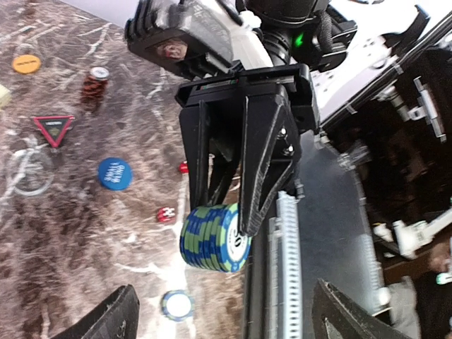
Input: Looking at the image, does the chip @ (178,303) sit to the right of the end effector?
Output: No.
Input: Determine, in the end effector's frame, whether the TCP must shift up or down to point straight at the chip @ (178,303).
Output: Down.
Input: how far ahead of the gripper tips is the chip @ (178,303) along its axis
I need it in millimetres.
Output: 106 millimetres.
